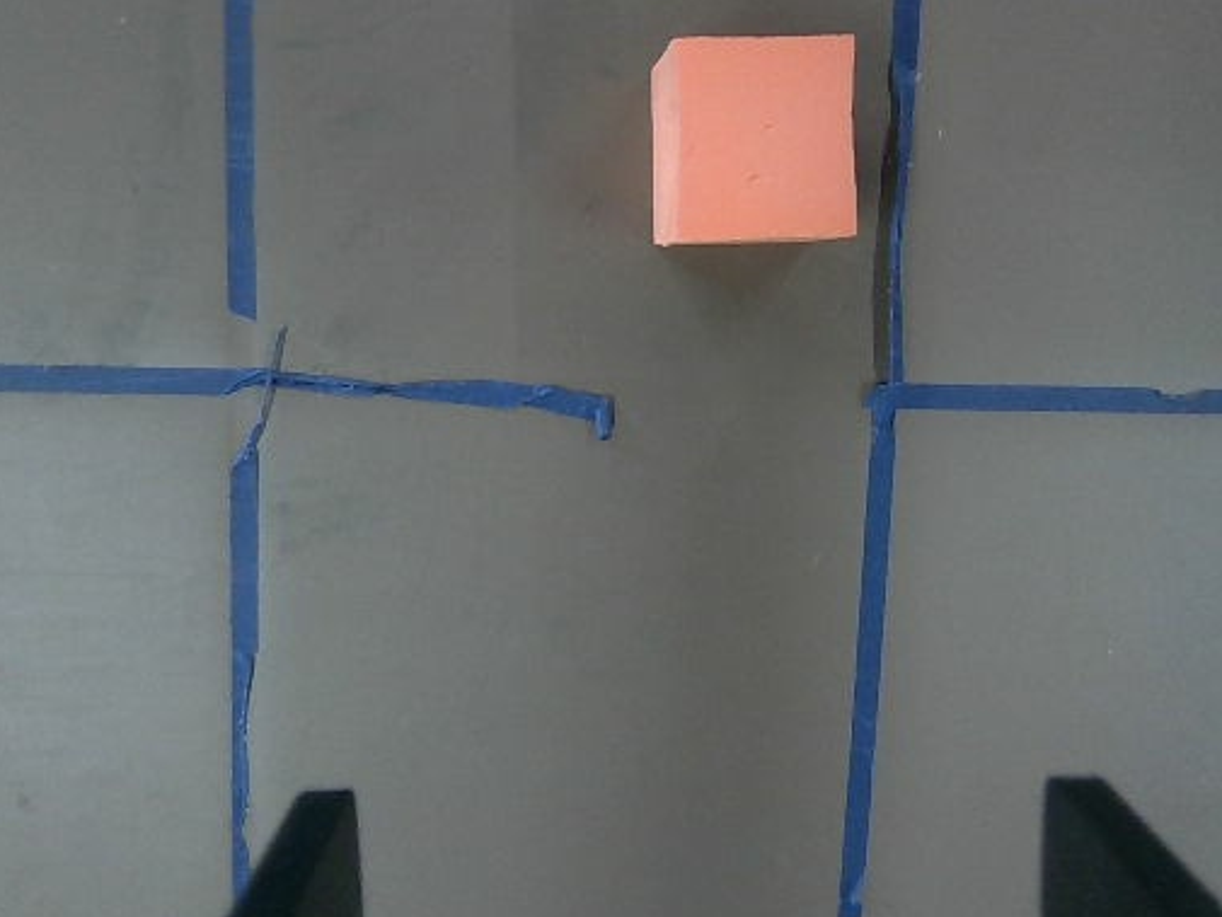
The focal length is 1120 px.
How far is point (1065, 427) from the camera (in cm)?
42.8
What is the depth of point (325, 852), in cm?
13.0
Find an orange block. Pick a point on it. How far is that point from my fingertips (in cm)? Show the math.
Where the fingertips would meet: at (693, 810), depth ~ 16.0 cm
Orange block: at (753, 112), depth ~ 34.7 cm
Forward = object depth - fingertip depth = 34.7 - 16.0 = 18.7 cm
Right of the fingertips ~ 3.3 cm
Down from the fingertips ~ -14.9 cm
Distance = sqrt(forward**2 + right**2 + down**2) = sqrt(18.7**2 + 3.3**2 + (-14.9)**2) = 24.1 cm
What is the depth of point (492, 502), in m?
0.419
